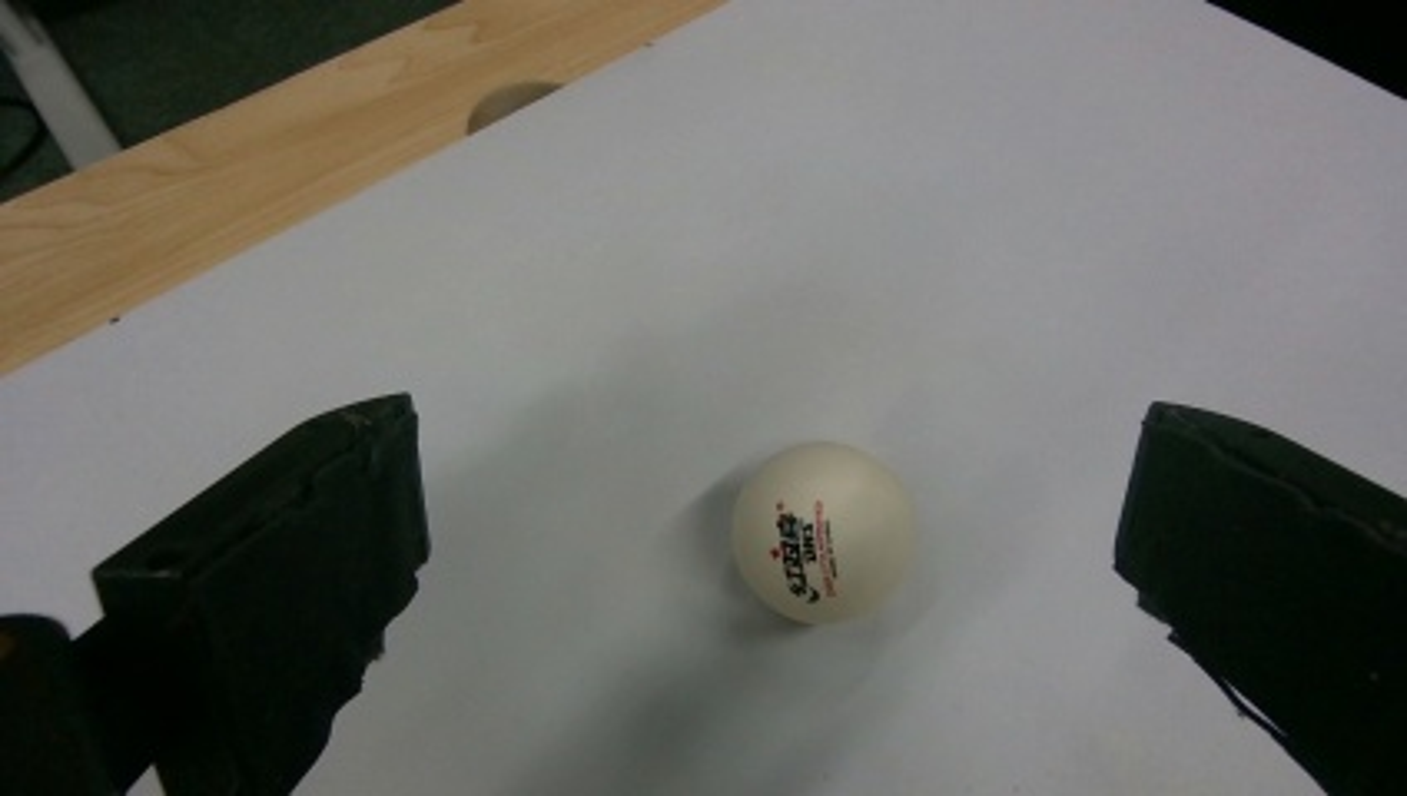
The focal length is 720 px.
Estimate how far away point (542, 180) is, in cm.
23.8
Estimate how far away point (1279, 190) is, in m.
0.247
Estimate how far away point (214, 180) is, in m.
0.261
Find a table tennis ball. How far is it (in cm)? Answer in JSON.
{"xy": [824, 512], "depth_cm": 14.4}
